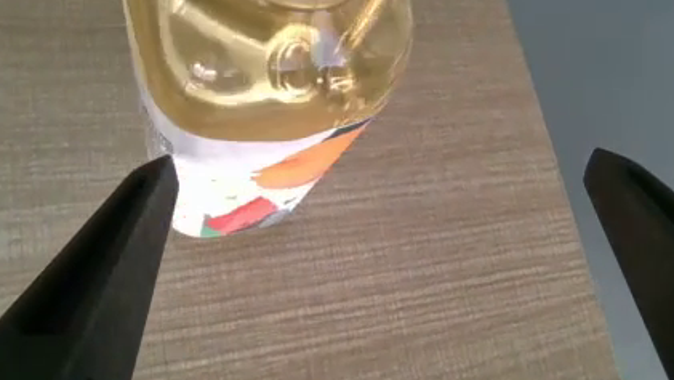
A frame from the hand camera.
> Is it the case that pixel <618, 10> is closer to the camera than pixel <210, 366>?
no
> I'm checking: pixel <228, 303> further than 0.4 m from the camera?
no
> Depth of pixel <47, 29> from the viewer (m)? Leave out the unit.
0.235
